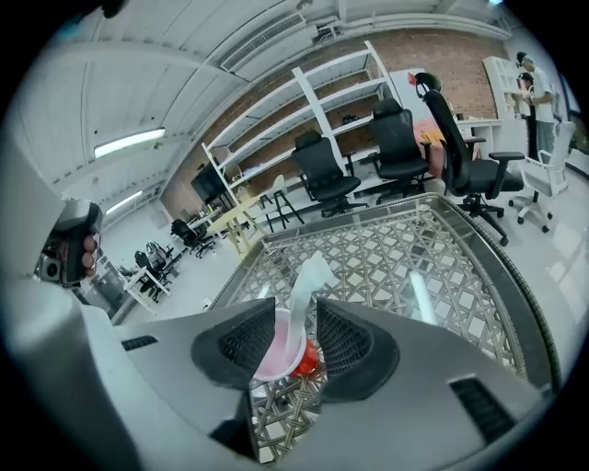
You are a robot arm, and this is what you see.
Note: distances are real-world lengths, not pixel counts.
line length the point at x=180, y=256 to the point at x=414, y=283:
673 cm
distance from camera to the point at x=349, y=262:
28 cm
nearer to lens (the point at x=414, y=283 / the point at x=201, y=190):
the point at x=414, y=283
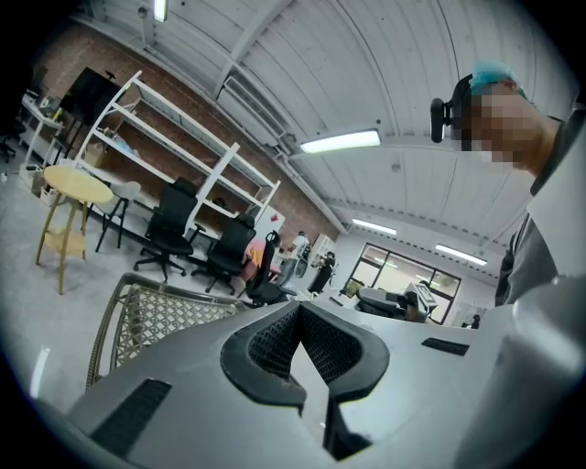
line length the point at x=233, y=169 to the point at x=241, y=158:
63 cm
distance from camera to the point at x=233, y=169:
246 cm
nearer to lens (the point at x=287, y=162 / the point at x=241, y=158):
the point at x=241, y=158
